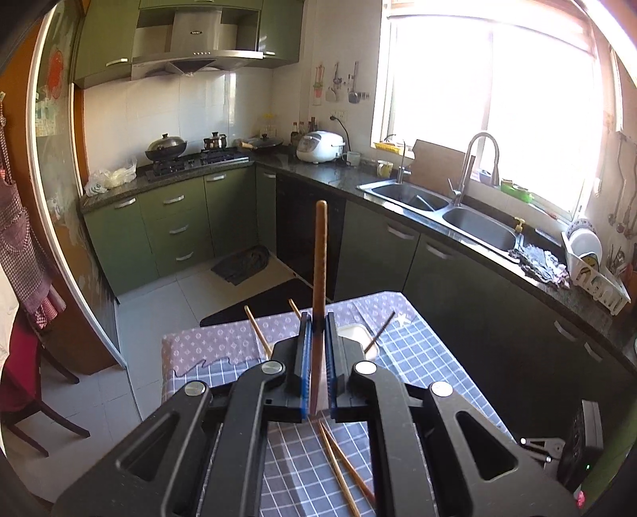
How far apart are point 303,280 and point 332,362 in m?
1.679

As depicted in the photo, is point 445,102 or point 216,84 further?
point 216,84

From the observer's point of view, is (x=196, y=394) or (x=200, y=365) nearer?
(x=196, y=394)

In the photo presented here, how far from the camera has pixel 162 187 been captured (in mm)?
1283

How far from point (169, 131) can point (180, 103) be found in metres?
0.250

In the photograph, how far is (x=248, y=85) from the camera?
1.758m

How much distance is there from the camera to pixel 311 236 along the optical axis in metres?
1.458

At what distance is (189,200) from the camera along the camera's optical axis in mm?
1465

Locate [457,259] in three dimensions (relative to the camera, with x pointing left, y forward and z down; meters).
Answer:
(-0.517, 0.793, -0.002)

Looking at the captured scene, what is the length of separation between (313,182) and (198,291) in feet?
3.642

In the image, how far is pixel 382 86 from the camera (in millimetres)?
1317

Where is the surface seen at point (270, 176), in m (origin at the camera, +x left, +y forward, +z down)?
(0.309, 1.553, -0.563)

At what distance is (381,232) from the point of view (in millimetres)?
1044

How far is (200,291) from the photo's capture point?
1617 millimetres

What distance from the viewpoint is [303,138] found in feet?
5.102

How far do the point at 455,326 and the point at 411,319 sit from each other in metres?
0.477

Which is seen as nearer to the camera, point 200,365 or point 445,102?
point 200,365

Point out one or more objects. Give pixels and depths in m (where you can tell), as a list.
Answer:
- brown wooden chopstick (320, 254)
- steel double sink (457, 210): 1.063 m
- white utensil holder (352, 332)
- checked tablecloth (418, 358): 0.471 m
